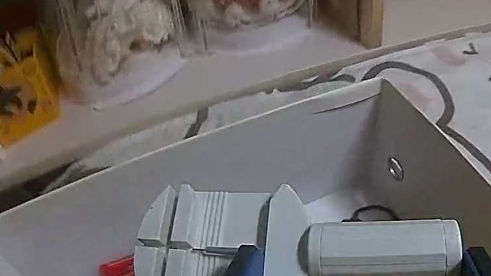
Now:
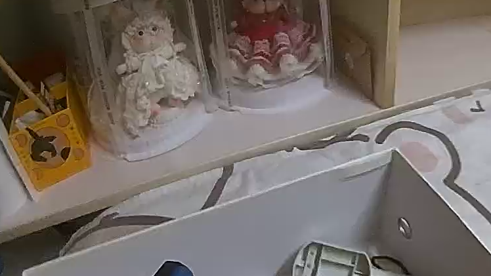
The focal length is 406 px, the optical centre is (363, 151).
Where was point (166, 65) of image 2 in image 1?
[137, 5]
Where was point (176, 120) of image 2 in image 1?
[149, 65]
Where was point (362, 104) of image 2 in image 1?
[348, 45]
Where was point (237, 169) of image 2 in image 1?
[213, 113]
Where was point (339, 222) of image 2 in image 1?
[322, 163]
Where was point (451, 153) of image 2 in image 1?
[443, 95]
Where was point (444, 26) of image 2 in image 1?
out of view
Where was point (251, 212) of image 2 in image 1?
[221, 149]
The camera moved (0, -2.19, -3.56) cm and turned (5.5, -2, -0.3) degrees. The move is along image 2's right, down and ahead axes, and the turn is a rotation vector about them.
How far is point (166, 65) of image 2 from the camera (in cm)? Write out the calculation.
In image 1: (137, 5)
Lens distortion: too large to triangulate
Estimated depth: about 43.3 cm
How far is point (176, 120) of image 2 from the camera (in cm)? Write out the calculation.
In image 1: (149, 65)
Lens distortion: too large to triangulate
Estimated depth: about 46.1 cm
